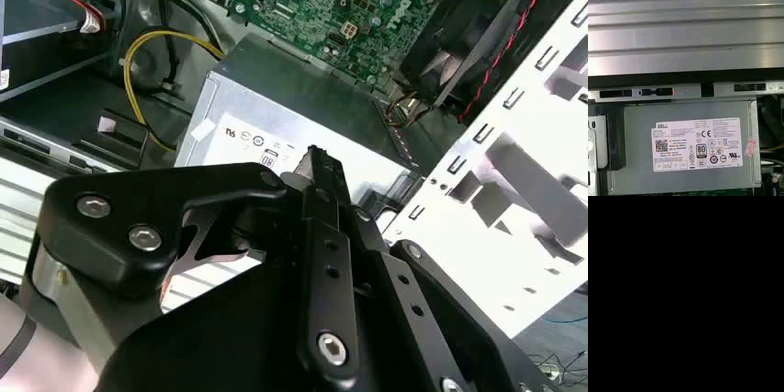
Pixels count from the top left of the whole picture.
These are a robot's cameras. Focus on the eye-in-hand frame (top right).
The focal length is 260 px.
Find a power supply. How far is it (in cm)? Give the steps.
Pixel: (688, 145)
Edges: (625, 149), (755, 142)
Span in pixels = sqrt((755 - 625)**2 + (149 - 142)**2) = 130 px
Actual span ~ 11.3 cm
Distance from the camera = focal length * actual span / span in pixels = 260 * 11.3 / 130 = 22.6 cm
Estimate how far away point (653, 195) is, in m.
0.362
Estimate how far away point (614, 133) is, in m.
0.214
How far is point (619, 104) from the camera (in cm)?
22.0
